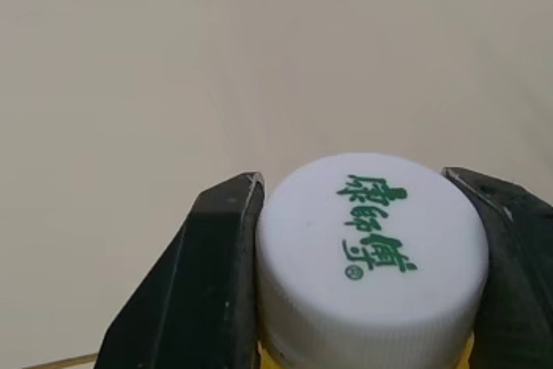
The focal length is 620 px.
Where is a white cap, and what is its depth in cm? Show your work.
Position in the image: (371, 245)
Edges: (259, 247), (476, 307)
Size in the image = sqrt((476 - 259)^2 + (307 - 247)^2) = 225 px
Physical size ≈ 2.7 cm
Depth = focal length * physical size / size in the image = 620 * 2.7 / 225 = 7.4 cm
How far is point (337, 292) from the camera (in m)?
0.072
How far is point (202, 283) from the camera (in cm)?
6.7
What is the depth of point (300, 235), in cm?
8.0
